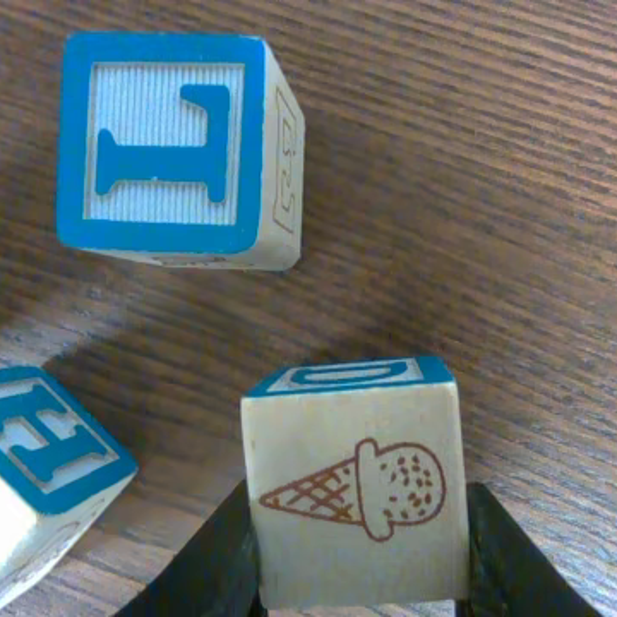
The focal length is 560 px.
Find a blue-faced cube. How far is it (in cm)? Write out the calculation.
Pixel: (352, 425)
Endpoints: (249, 492), (462, 475)
Apparent size = √((462 − 249)² + (492 − 475)²) = 214 px
Real size ≈ 3.0 cm
Depth = focal length × real size ÷ apparent size = 560 × 3.0 ÷ 214 = 7.9 cm
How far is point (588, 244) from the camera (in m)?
0.105
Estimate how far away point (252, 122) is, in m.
0.078
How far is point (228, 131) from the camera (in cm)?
7.8
